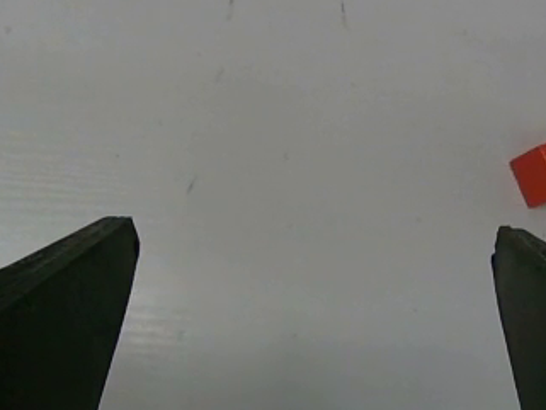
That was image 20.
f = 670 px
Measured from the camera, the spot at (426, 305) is 342mm away.
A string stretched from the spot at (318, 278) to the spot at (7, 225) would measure 144mm.
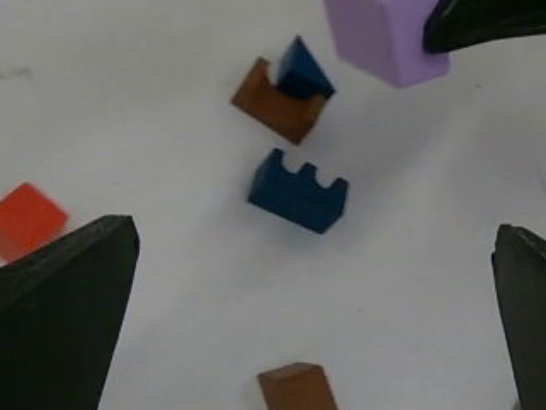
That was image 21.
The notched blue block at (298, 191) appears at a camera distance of 434mm.
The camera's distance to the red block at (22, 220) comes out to 350mm.
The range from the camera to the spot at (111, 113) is 438mm.
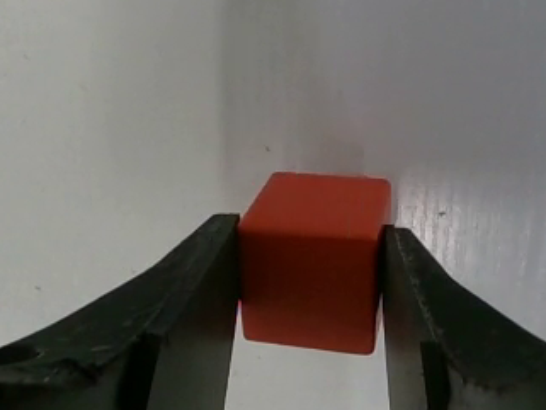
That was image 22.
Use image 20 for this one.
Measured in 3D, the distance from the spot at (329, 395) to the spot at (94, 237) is 212mm.
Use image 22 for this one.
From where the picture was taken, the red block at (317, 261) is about 136mm away.
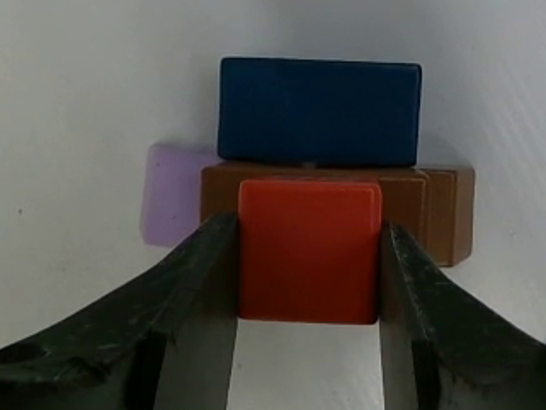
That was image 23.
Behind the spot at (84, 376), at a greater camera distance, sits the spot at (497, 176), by 150mm.
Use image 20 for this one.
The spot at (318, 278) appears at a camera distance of 332mm.
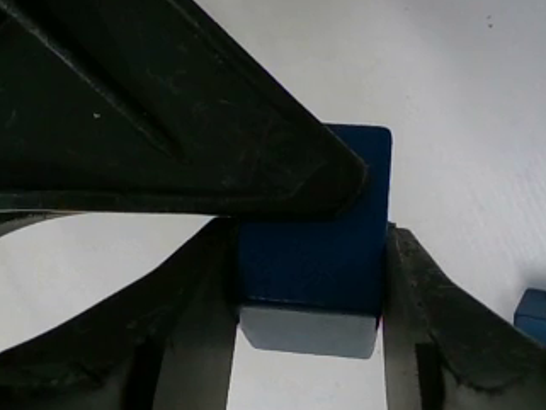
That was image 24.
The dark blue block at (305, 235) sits 132mm from the camera.
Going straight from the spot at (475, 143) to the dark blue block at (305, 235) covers 194mm.
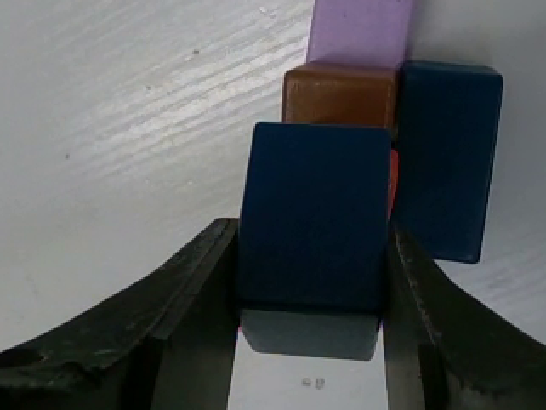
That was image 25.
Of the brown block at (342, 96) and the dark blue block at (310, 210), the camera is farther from the brown block.
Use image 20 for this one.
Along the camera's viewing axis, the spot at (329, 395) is 321mm out.
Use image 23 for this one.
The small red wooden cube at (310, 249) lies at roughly 140mm from the camera.
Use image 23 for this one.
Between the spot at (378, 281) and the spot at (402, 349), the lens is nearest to the spot at (402, 349).
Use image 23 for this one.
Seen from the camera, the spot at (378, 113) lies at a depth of 191mm.
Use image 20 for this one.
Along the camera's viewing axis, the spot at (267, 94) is 349mm out.
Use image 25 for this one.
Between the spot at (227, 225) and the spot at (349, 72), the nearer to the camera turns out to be the spot at (227, 225).
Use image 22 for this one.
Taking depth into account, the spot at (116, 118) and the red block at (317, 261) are 81mm apart.
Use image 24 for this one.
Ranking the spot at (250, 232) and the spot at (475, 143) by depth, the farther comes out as the spot at (475, 143).
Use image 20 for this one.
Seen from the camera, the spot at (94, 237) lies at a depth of 136mm.
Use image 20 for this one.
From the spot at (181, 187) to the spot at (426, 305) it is 137mm.
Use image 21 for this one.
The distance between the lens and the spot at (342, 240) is 467mm.
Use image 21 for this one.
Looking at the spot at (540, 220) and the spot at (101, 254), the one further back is the spot at (540, 220).
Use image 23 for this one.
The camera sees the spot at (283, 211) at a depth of 140mm.
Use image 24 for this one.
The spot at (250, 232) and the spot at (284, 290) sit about 13mm from each other.
